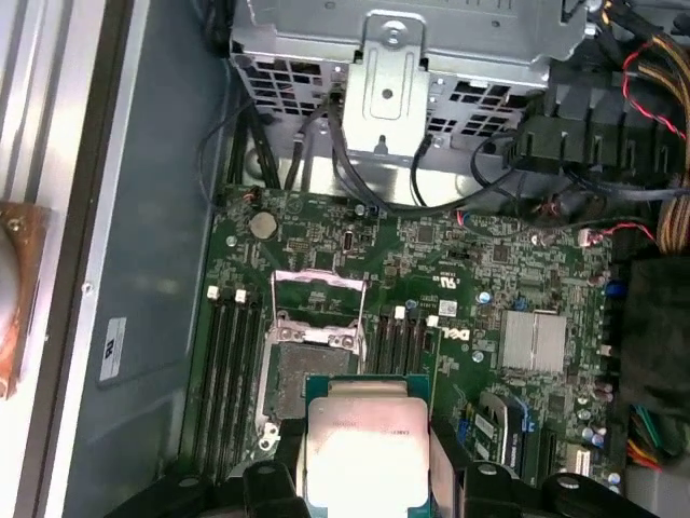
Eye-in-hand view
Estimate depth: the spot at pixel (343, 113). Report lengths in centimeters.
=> approx. 25.2cm
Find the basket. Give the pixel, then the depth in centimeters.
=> not visible
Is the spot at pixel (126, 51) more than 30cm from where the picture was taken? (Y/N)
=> N
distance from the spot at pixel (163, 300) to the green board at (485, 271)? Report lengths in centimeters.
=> approx. 22.7cm
